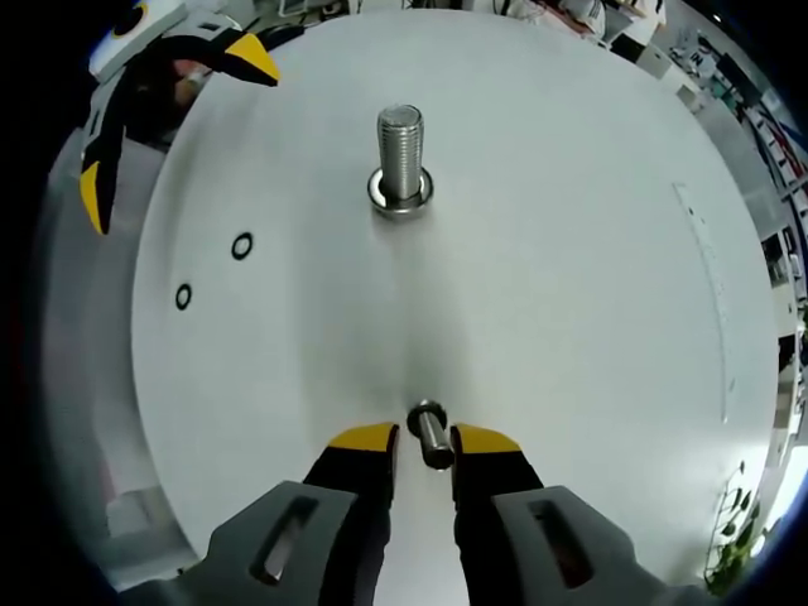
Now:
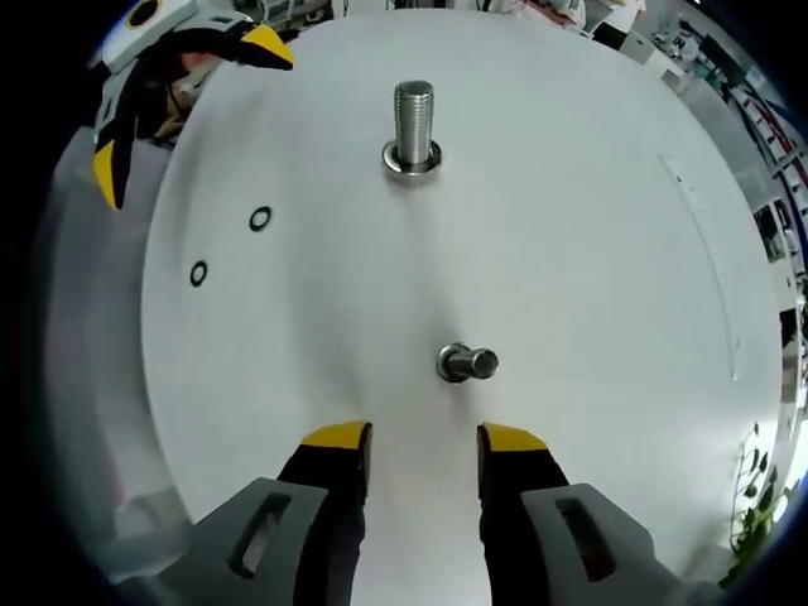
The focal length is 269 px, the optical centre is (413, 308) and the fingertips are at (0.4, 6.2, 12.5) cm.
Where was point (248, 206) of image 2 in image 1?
[231, 230]
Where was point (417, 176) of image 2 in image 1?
[405, 213]
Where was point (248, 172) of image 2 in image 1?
[234, 190]
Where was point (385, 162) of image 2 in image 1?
[371, 194]
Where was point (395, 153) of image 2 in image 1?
[382, 186]
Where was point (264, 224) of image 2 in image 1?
[246, 253]
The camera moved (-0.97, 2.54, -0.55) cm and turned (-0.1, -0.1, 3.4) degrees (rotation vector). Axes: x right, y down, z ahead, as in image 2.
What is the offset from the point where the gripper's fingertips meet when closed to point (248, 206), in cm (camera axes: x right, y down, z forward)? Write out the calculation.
In image 1: (231, 230)
Lens distortion: too large to triangulate
Depth by eye ≈ 15.3 cm
Right of the camera ≈ -11.6 cm
Down from the camera ≈ -7.2 cm
From the fingertips = (right, down, depth) - fingertips = (-11.6, -7.2, 15.3) - (0.4, 6.2, 12.5) = (-12.0, -13.4, 2.8) cm
Would closing now pinch that exact spot? no
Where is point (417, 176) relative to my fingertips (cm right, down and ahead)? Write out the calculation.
In image 1: (405, 213)
Lens distortion: too large to triangulate
Depth by eye ≈ 14.0 cm
Right of the camera ≈ 0.2 cm
Down from the camera ≈ -7.6 cm
From the fingertips = (right, down, depth) - fingertips = (0.2, -7.6, 14.0) - (0.4, 6.2, 12.5) = (-0.2, -13.8, 1.5) cm
Would closing now pinch that exact spot? no
